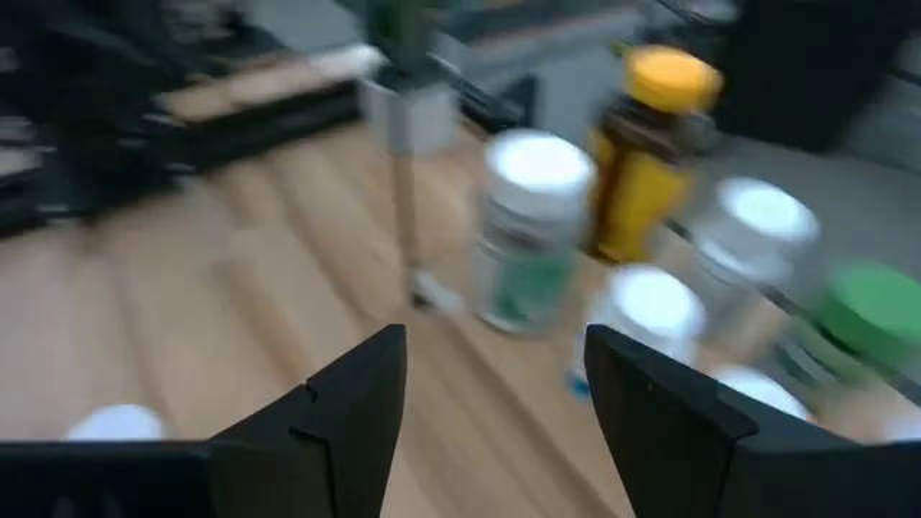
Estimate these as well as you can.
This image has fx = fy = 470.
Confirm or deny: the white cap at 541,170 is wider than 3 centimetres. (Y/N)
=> Y
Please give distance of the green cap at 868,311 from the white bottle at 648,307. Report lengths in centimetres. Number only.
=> 9.2
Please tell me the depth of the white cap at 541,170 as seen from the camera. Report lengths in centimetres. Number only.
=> 23.3
